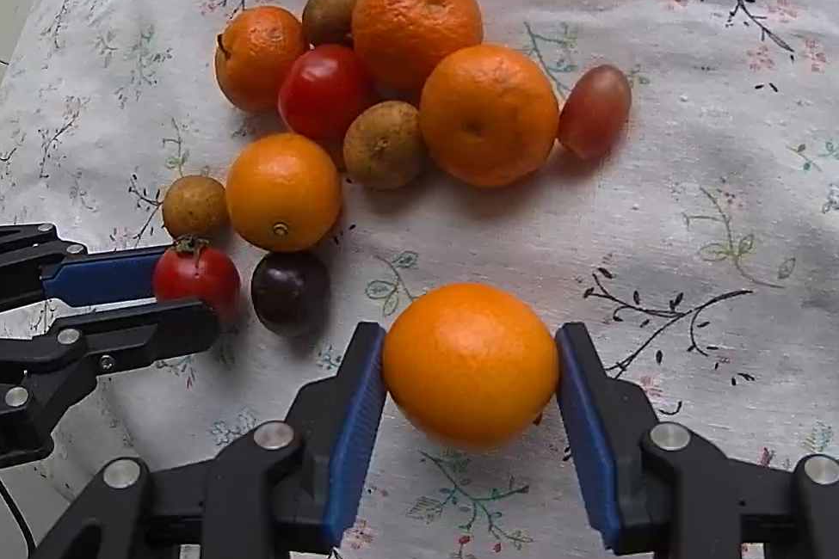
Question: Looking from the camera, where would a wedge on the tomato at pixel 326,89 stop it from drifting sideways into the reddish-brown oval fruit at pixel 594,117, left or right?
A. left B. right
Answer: B

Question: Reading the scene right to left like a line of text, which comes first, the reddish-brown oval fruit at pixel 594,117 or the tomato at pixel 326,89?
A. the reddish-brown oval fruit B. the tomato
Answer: A

